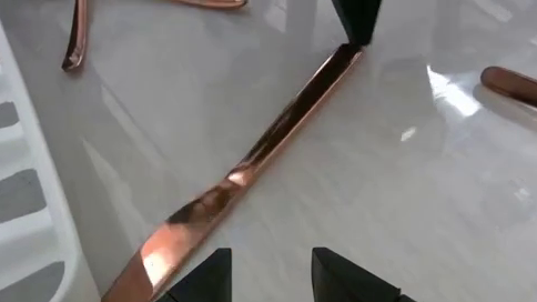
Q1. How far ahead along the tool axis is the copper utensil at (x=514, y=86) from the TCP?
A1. 0.098 m

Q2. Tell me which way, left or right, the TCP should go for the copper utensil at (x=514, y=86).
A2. right

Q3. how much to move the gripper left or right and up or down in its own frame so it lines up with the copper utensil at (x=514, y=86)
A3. 0.129 m right, 0.049 m up

